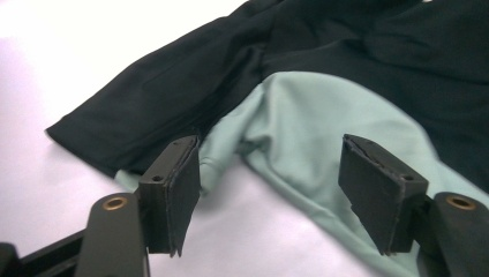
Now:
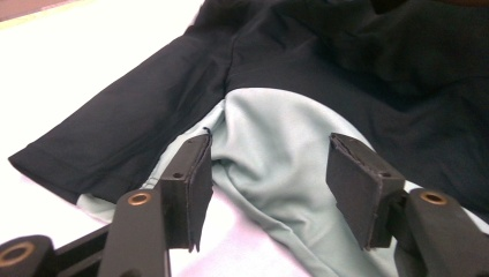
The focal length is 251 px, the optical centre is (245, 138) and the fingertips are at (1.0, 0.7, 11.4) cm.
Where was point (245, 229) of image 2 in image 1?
[289, 214]
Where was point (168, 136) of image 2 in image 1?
[210, 118]
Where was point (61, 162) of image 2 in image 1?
[97, 138]
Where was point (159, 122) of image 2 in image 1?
[195, 104]
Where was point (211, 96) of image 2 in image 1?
[248, 80]
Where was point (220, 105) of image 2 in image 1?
[259, 89]
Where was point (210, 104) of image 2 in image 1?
[248, 87]
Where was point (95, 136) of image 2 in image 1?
[130, 113]
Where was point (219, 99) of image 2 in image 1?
[257, 83]
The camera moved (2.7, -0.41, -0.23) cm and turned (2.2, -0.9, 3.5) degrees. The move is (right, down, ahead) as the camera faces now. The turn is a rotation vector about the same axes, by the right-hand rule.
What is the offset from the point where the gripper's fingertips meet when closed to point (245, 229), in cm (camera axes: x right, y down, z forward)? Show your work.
In image 1: (289, 214)
Lens distortion: small
Corrected for the turn = (289, 214) rotated by (-2.2, 0.9, -3.5) degrees = (299, 222)
Disparity in x = 299 - 245 = 54 px
Pixels from centre = 299 - 245 = 54 px
Depth = (focal length * move right - pixels from centre * move ahead) / disparity = (251 * 2.7 - 54 * (-0.23)) / 54 = (677.7 - (-12.42)) / 54 = 690.12 / 54 = 12.8 cm
Right of the camera = (x - centre x) * depth / focal length = (245 - 245) * 12.8 / 251 = 0.0 cm
Down from the camera = (y - centre y) * depth / focal length = (229 - 138) * 12.8 / 251 = 4.6 cm
From the fingertips = (right, down, depth) - fingertips = (0.0, 4.6, 12.8) - (1.0, 0.7, 11.4) = (-1.0, 3.9, 1.4) cm
Between the fingers? no
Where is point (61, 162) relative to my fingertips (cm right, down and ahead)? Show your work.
In image 1: (97, 138)
Lens distortion: small
Corrected for the turn = (97, 138) rotated by (-2.2, 0.9, -3.5) degrees = (103, 156)
Disparity in x = 103 - 61 = 42 px
Pixels from centre = 103 - 245 = -142 px
Depth = (focal length * move right - pixels from centre * move ahead) / disparity = (251 * 2.7 - (-142) * (-0.23)) / 42 = (677.7 - 32.66) / 42 = 645.04 / 42 = 15.4 cm
Right of the camera = (x - centre x) * depth / focal length = (61 - 245) * 15.4 / 251 = -11.3 cm
Down from the camera = (y - centre y) * depth / focal length = (162 - 138) * 15.4 / 251 = 1.5 cm
From the fingertips = (right, down, depth) - fingertips = (-11.3, 1.5, 15.4) - (1.0, 0.7, 11.4) = (-12.3, 0.8, 4.0) cm
Between the fingers? no
